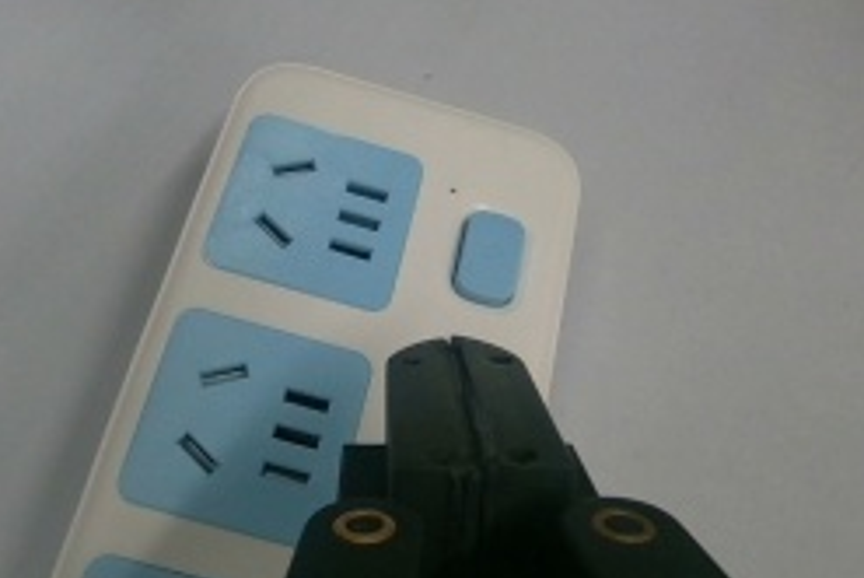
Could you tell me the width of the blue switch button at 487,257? 0.011 m
